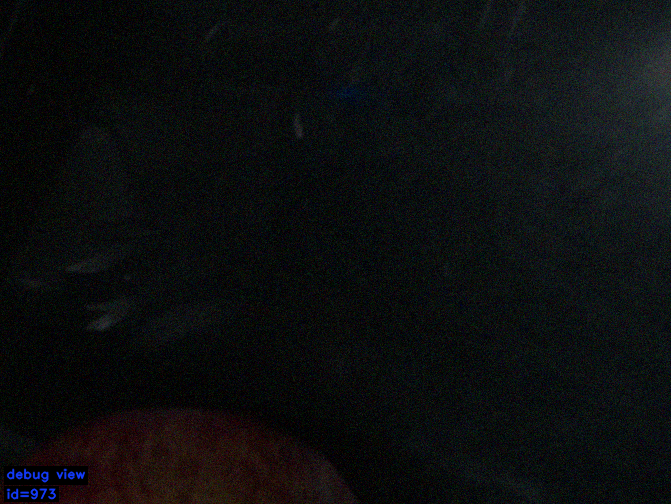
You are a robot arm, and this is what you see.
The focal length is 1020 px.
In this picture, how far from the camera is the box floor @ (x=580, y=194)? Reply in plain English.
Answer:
Roughly 18.1 centimeters.
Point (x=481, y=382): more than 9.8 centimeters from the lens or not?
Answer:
Yes.
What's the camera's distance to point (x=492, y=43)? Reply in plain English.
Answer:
Roughly 17.7 centimeters.
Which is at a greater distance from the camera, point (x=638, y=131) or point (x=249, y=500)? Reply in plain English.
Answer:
Point (x=638, y=131) is the more distant one.
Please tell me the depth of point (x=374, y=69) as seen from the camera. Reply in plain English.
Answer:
17.8 centimeters or so.
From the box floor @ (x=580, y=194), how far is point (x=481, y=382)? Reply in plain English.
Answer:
It's about 3.8 centimeters.
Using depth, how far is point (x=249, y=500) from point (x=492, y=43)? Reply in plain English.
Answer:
About 8.8 centimeters, straight-line.
